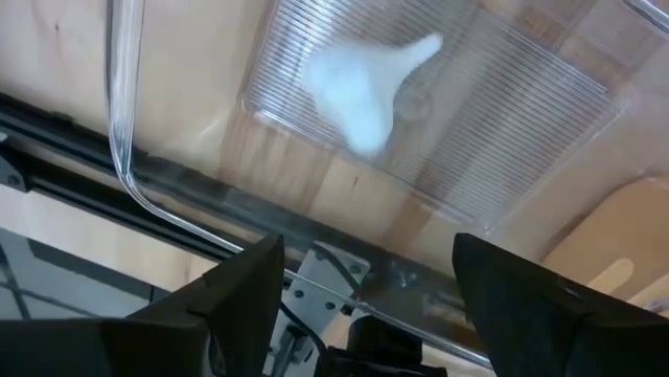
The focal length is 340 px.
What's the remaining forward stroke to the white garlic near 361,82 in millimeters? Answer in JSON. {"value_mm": 125}
